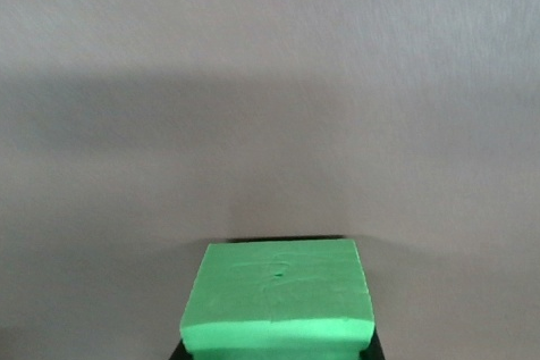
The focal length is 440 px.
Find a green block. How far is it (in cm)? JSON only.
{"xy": [278, 325], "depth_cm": 13.3}
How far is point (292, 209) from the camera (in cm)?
19.0
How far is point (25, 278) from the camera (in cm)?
19.7
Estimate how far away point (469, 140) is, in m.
0.18
